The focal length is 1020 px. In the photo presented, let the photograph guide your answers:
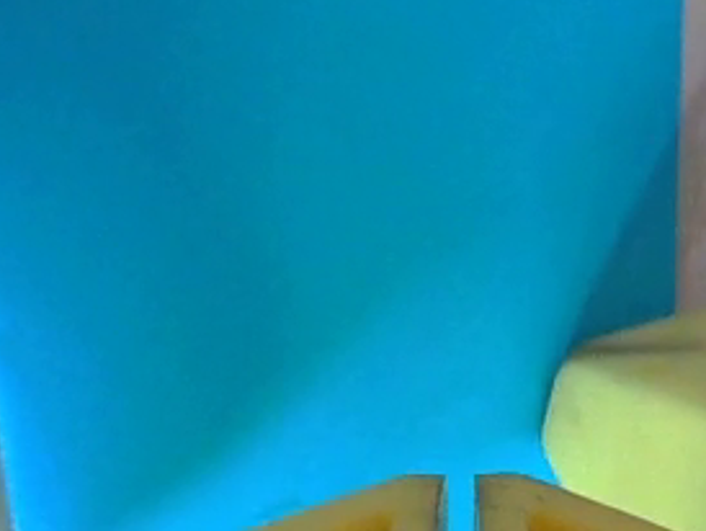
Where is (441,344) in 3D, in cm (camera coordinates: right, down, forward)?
(1.1, 1.0, 12.9)

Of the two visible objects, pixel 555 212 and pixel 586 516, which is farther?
pixel 555 212

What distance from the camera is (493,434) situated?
14.0 centimetres

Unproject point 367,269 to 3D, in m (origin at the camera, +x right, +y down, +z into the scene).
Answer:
(0.002, 0.000, 0.119)

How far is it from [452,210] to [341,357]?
0.022m

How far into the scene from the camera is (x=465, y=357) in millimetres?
132

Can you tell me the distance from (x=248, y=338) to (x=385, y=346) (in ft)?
0.062

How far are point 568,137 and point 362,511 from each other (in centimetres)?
6.5

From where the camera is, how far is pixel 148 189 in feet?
0.331

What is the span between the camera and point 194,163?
4.04 inches

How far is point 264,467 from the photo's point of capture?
0.120 meters

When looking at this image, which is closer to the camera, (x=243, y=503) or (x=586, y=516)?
(x=586, y=516)

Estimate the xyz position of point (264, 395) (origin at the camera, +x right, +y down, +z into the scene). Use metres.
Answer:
(-0.010, 0.014, 0.116)

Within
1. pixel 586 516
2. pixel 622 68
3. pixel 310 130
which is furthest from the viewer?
pixel 622 68

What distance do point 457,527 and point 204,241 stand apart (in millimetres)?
38

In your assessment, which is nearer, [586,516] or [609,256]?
[586,516]

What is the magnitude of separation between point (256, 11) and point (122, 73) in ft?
0.049

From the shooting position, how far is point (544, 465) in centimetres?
14.7

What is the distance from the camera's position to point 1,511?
104 mm

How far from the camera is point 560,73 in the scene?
126mm

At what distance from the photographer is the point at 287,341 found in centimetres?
11.6

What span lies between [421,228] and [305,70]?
26mm

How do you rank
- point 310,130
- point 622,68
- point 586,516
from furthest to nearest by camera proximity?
point 622,68 > point 310,130 > point 586,516
